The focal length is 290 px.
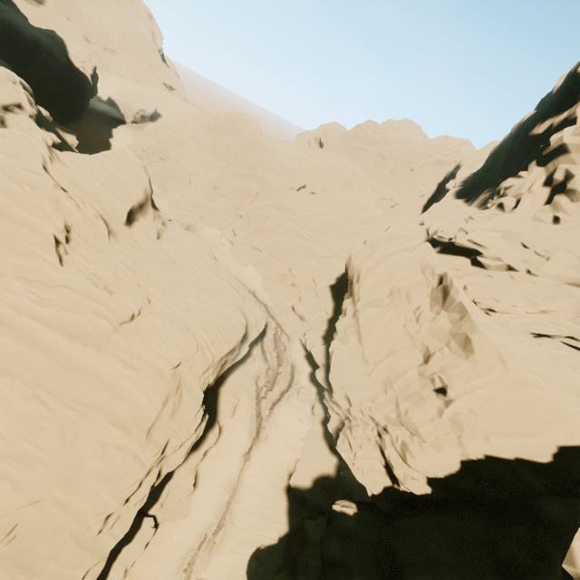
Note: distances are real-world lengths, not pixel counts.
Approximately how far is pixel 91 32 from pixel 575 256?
360ft

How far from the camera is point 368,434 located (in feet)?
65.0

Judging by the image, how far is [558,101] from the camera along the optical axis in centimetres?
1730

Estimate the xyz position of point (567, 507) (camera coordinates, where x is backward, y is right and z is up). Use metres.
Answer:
(-11.77, 11.27, -8.81)

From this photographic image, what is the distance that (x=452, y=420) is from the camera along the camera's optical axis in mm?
15383

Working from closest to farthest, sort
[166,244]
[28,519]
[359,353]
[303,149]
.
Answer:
[28,519]
[359,353]
[166,244]
[303,149]

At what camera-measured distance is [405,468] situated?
16.6 meters

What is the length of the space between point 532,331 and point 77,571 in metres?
27.5

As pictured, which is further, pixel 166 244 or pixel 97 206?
pixel 166 244

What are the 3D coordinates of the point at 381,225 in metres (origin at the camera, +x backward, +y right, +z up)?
(-40.19, 12.62, 8.98)

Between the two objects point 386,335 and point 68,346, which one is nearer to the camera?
point 68,346

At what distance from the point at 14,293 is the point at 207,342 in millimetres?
10319

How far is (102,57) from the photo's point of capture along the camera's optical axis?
76375 mm

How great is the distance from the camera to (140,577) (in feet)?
59.3

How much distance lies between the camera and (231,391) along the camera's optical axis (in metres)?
26.2

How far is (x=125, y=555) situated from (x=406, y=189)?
177 ft

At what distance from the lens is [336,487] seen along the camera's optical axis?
23484 millimetres

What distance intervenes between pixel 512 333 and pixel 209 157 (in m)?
49.6

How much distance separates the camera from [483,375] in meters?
14.8

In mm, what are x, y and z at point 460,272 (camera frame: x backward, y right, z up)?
(-20203, 11901, 1231)

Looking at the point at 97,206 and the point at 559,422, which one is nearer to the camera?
the point at 559,422

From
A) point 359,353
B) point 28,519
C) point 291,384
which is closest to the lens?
point 28,519

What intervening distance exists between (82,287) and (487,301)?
24.2 m
